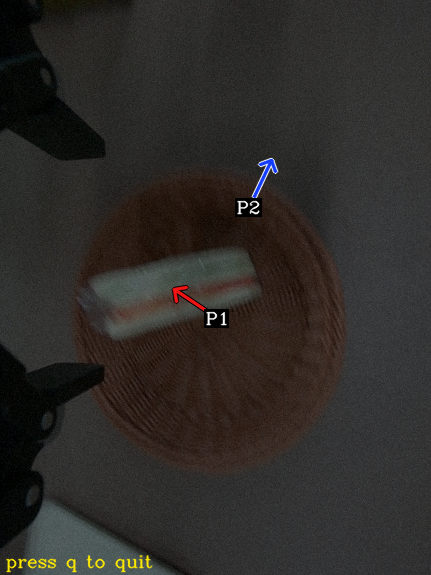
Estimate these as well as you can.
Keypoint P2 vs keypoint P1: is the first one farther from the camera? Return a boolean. true
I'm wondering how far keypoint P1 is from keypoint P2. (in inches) 6.9 inches
